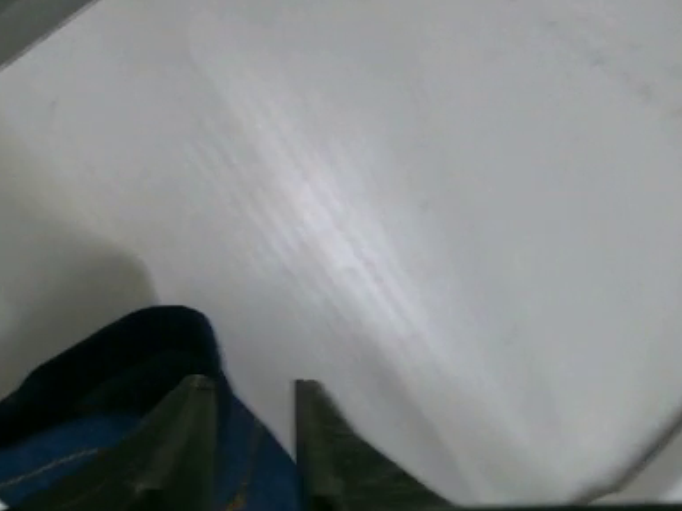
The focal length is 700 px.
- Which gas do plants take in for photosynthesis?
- Plants take in carbon dioxide for photosynthesis.
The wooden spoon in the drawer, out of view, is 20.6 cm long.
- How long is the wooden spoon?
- The wooden spoon is 20.6 cm long.
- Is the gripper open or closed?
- It looks open.
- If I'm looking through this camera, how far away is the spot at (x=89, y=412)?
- about 22.7 centimetres
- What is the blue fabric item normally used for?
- It looks like a piece of denim clothing, which is normally worn.
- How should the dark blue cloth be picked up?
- Pinch a raised fold of the fabric between the fingers and lift it gently.
